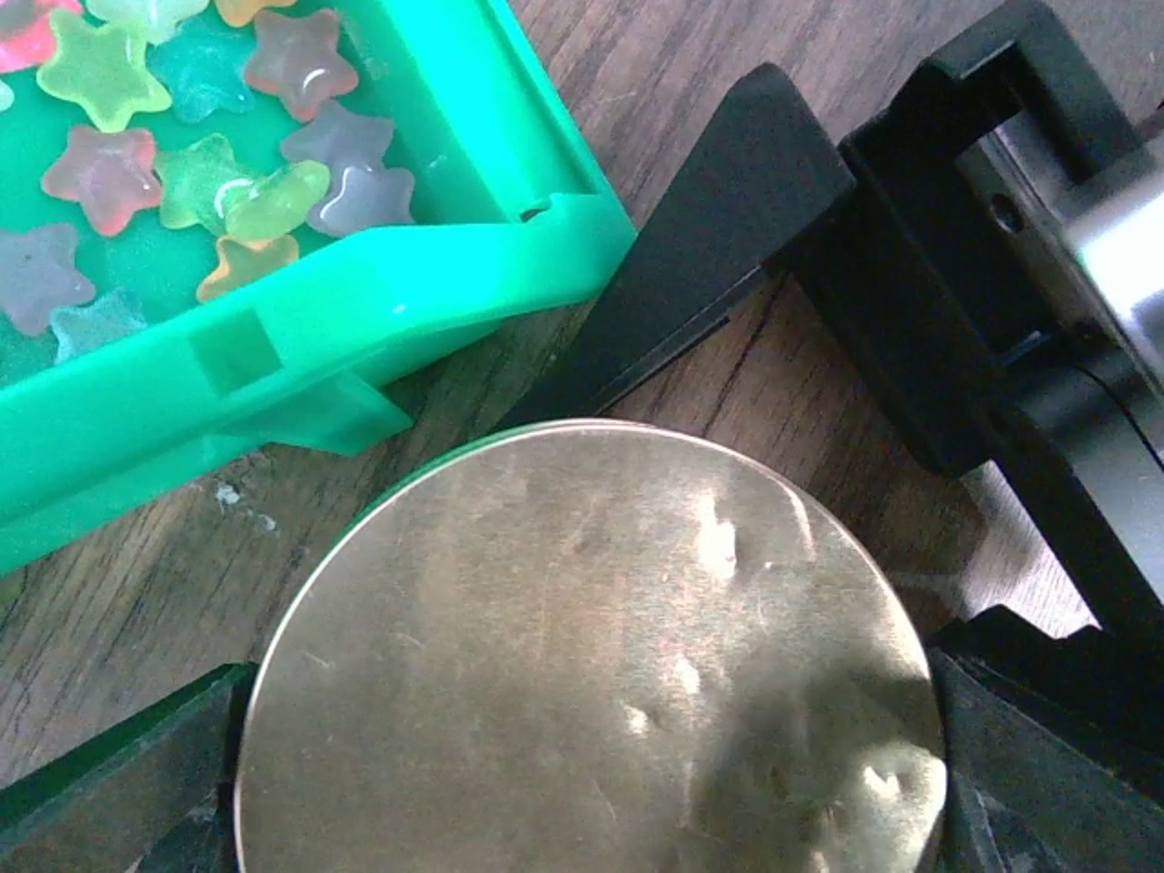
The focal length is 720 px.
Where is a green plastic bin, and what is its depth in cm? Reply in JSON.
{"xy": [284, 362], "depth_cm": 6.8}
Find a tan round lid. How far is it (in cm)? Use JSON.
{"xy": [601, 650], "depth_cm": 8.3}
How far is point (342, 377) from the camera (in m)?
0.08
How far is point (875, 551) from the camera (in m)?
0.15
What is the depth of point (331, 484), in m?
0.14
